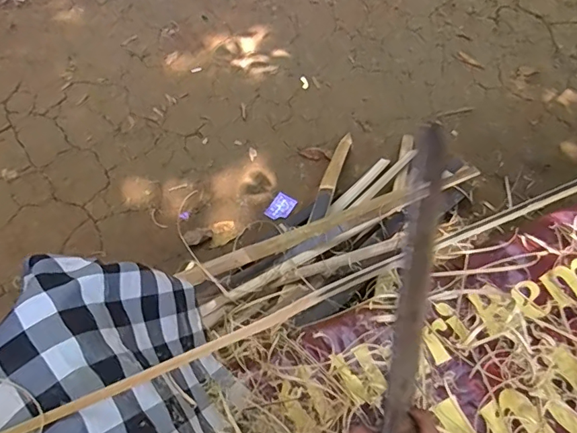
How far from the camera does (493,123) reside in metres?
1.398

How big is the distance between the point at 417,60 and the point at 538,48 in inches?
16.16

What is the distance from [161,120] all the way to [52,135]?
0.319 meters

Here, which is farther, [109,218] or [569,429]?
[109,218]

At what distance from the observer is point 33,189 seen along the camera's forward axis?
50.69 inches

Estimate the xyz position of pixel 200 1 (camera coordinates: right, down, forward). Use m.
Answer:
(-0.315, -0.766, 1.668)

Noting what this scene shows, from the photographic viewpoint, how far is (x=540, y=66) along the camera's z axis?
152.8cm

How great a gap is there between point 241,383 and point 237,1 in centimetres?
145.7

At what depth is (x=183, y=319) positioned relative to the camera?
0.596m

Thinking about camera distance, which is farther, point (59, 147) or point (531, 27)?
point (531, 27)

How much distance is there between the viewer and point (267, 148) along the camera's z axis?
1357mm

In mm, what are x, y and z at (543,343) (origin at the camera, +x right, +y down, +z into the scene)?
(339, 168, 641)

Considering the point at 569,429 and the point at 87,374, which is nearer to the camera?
the point at 87,374

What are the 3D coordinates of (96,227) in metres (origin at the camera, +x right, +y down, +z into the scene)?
(-0.496, 0.028, 1.219)

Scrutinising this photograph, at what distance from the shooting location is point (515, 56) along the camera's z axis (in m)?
1.545

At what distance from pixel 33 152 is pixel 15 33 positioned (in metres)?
0.529

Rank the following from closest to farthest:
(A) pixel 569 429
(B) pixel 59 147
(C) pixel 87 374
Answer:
(C) pixel 87 374 < (A) pixel 569 429 < (B) pixel 59 147

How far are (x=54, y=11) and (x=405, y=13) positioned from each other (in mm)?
1210

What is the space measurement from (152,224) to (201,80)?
0.526 meters

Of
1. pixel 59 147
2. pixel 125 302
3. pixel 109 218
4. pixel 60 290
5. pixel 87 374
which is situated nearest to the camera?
pixel 87 374

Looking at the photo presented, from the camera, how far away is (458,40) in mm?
1583

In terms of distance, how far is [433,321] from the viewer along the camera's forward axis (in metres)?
0.669

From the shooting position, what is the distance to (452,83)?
1.480 m
